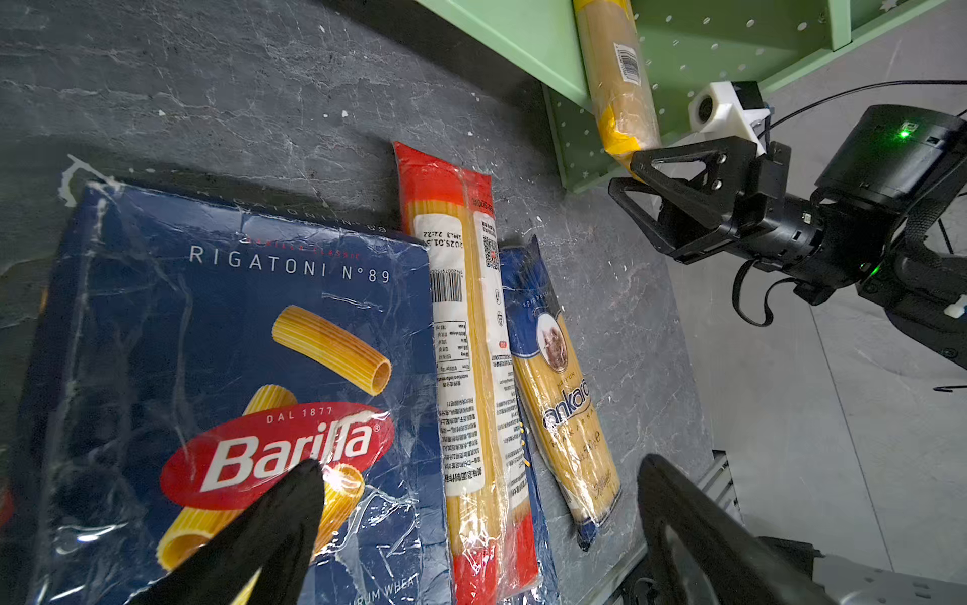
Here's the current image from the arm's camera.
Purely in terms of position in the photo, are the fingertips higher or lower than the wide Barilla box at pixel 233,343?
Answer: In the photo, the fingertips appear lower than the wide Barilla box at pixel 233,343.
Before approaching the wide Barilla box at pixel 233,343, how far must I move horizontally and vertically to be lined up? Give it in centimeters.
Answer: Correction is 10.2 cm left and 0.6 cm up.
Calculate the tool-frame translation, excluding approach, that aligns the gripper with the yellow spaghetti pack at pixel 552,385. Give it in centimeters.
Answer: Move 6.9 cm right and 13.3 cm down.
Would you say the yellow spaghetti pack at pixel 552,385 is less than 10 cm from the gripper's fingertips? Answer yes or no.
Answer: no
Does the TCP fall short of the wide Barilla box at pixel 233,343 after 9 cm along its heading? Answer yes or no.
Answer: no
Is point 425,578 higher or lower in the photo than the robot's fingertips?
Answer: Point 425,578 is lower in the photo.
